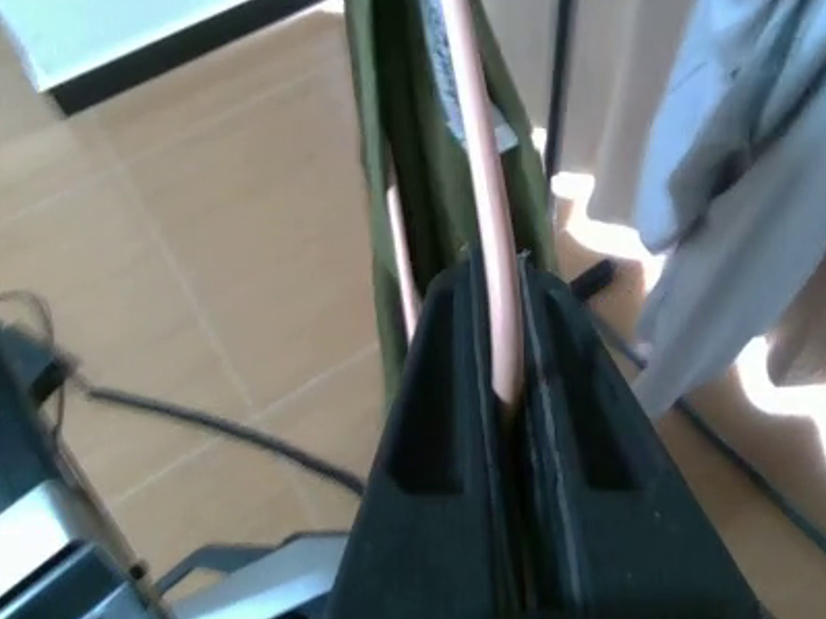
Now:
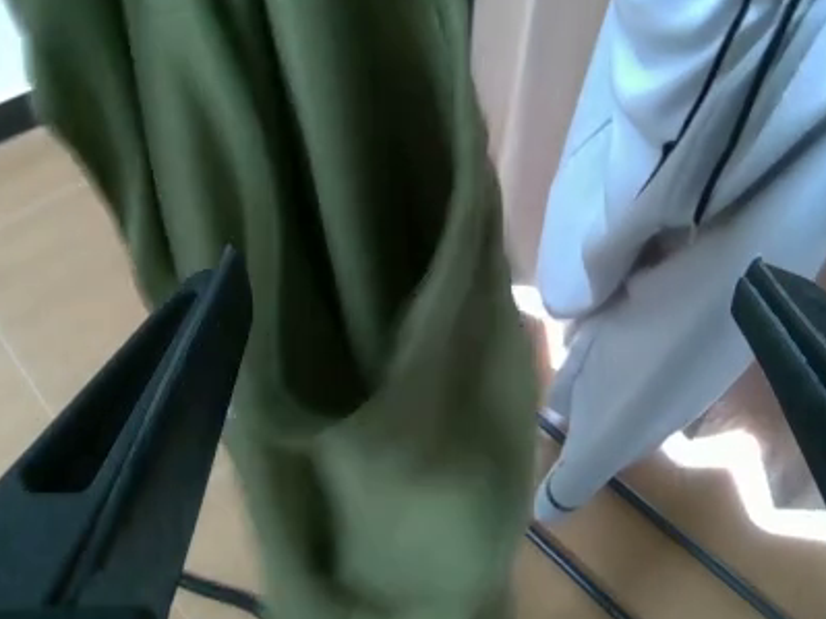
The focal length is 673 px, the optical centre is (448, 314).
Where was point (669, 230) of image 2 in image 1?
[735, 155]
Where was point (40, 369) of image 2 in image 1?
[191, 271]
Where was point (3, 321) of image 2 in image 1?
[163, 229]
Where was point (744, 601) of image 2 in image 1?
[811, 543]
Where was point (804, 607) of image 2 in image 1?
out of view
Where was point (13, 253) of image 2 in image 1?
[174, 171]
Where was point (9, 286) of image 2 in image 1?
[169, 199]
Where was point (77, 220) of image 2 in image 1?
[228, 144]
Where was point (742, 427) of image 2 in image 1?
out of view
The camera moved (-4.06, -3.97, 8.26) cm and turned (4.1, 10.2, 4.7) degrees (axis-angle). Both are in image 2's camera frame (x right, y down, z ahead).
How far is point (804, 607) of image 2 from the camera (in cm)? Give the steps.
Same point in image 1: out of view, so can't triangulate
Estimated depth ≈ 95.0 cm
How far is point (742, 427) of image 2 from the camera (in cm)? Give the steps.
Same point in image 1: out of view, so can't triangulate
Estimated depth ≈ 102.1 cm
